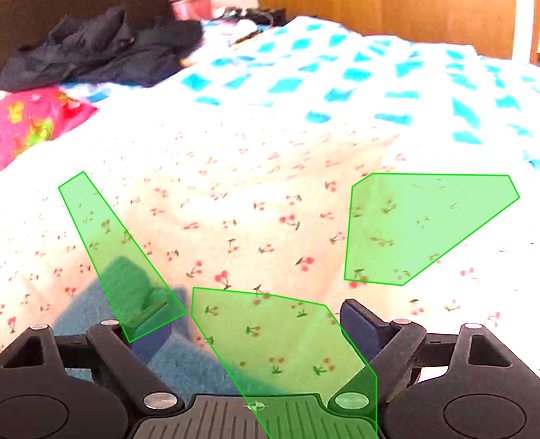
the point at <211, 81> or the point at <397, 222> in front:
the point at <397, 222>
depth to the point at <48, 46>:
53.6 centimetres
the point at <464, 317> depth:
19.5 centimetres
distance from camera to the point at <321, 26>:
82.0 centimetres
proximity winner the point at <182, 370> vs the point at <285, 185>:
the point at <182, 370>
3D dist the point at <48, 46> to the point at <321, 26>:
72.7 centimetres
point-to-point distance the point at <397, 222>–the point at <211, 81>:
50.5 centimetres
